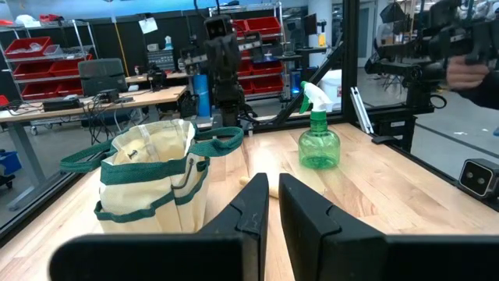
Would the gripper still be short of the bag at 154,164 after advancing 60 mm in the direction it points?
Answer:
yes
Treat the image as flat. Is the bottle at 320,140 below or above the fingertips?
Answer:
above
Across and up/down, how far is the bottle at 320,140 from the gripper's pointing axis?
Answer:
124 mm right, then 110 mm down
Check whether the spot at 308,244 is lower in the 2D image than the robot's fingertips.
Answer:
yes
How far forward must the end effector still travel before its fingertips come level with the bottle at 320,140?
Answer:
376 mm
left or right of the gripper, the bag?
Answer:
left
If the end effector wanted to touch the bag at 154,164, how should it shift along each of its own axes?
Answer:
110 mm left, then 53 mm down, then 138 mm forward
